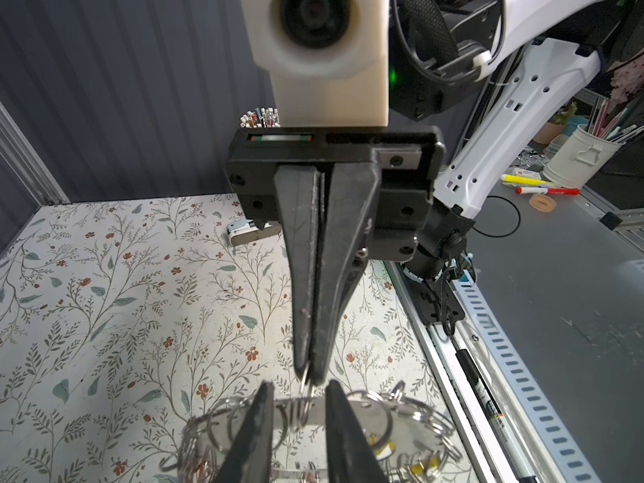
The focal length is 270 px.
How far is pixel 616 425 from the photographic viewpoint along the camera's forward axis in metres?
0.38

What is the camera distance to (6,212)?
489 mm

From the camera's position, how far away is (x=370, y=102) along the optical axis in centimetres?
11.5

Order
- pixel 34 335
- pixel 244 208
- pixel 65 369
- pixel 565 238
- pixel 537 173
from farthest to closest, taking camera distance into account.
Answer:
pixel 537 173 > pixel 565 238 > pixel 34 335 > pixel 65 369 > pixel 244 208

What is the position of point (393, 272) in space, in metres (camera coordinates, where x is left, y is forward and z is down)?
(-0.126, 0.506, 0.053)

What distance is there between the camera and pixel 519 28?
0.781 feet

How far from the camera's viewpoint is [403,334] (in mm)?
431

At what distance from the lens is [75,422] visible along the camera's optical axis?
306mm

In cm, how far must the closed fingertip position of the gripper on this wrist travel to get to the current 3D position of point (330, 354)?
1.8

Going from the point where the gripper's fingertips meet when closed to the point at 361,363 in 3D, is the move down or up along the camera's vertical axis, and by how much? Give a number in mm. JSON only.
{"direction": "down", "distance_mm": 111}

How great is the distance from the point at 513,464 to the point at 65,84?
87.5cm

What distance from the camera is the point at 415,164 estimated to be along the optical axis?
0.13 m

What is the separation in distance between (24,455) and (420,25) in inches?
21.70

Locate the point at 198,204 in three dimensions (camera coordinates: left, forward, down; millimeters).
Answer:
(279, 588, -77)

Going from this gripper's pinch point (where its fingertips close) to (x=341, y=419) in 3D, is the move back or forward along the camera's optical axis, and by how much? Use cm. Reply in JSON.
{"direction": "back", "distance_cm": 1.9}

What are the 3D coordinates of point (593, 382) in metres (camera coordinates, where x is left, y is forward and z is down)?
(-0.374, 0.411, 0.182)

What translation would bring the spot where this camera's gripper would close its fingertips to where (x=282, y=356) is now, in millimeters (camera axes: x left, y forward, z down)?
(49, 295, 104)

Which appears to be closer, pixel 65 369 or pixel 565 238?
pixel 65 369

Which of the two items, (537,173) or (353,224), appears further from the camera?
(537,173)

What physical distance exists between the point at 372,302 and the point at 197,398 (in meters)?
0.29

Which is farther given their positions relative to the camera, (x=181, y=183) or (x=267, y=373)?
(x=181, y=183)

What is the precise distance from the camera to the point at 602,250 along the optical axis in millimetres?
593

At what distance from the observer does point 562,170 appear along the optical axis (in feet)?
2.37

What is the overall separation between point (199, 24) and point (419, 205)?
1.708ft

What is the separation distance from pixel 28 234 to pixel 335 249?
0.70m

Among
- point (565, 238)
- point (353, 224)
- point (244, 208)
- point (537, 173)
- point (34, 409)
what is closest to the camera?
point (353, 224)

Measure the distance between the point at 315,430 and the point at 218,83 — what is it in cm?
57.1
